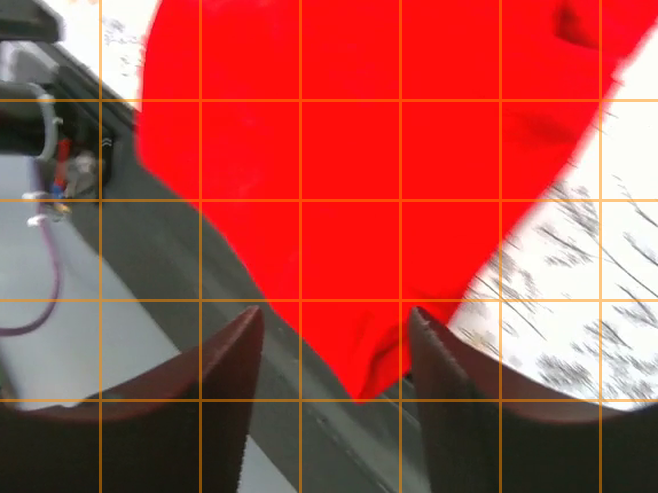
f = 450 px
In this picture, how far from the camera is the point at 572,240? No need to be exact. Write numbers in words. Seventeen centimetres.
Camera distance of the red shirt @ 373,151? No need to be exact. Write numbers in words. Twenty centimetres.
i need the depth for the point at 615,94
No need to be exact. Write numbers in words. Fifteen centimetres.
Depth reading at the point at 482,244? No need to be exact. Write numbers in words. Eighteen centimetres.
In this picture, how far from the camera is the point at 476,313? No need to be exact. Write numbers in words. Nineteen centimetres.
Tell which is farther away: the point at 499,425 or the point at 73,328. The point at 73,328.
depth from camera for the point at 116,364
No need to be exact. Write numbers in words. Forty-one centimetres.
